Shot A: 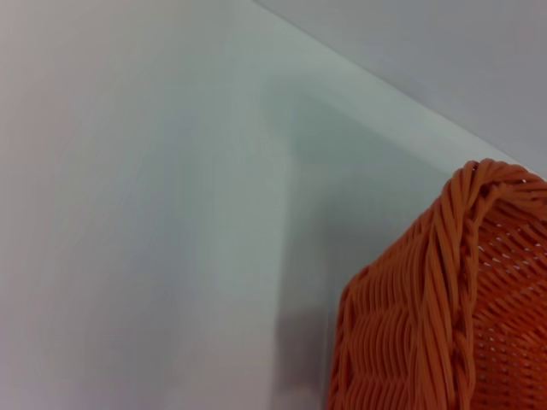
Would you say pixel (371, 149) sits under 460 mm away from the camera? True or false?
True

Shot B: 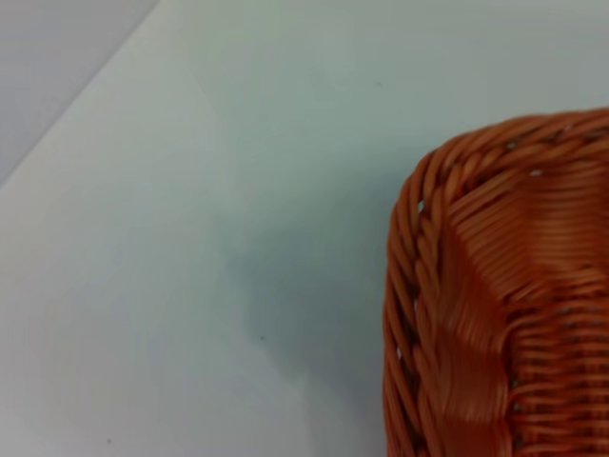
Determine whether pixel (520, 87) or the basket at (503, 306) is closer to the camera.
The basket at (503, 306)

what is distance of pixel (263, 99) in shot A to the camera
308 mm

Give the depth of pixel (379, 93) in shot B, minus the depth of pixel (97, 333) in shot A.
112 mm

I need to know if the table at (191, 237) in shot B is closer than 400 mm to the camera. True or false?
True

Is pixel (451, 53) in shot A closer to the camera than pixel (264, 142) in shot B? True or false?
False

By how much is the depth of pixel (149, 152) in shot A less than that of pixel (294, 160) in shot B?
55 mm

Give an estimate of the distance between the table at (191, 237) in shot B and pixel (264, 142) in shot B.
64 mm

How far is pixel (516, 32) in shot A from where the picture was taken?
348 mm

